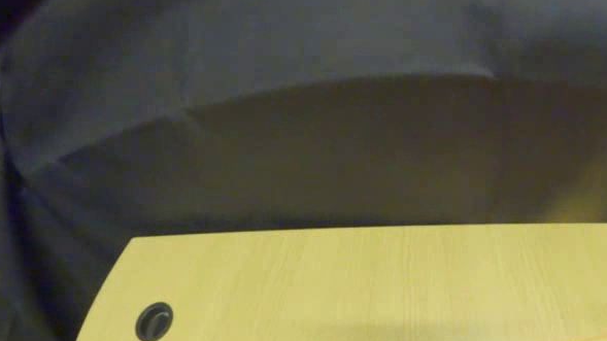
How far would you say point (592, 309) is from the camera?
0.195m

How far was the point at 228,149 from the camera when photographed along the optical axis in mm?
390

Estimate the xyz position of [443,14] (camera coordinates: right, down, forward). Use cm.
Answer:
(10.8, -17.3, 25.9)

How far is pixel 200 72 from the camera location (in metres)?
0.355

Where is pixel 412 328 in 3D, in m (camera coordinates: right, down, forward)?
(0.092, 0.158, 0.248)

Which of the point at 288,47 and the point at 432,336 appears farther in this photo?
the point at 288,47

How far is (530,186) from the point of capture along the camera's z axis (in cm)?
30.5

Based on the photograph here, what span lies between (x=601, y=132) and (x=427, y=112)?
0.196 m

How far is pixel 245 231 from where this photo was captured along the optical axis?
45.3 cm

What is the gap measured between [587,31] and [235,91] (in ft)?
1.187

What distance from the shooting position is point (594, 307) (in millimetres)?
196

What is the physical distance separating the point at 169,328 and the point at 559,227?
496 mm

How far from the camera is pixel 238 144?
15.05 inches

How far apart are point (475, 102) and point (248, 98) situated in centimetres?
22.9

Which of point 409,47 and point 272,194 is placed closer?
point 409,47

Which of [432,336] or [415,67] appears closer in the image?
[432,336]

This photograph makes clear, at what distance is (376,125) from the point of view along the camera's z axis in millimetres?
325

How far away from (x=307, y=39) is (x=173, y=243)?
36.1 centimetres

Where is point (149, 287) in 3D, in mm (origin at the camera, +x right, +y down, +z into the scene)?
(-223, 155, 393)

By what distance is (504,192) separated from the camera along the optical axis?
319 millimetres

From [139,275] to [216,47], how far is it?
348mm
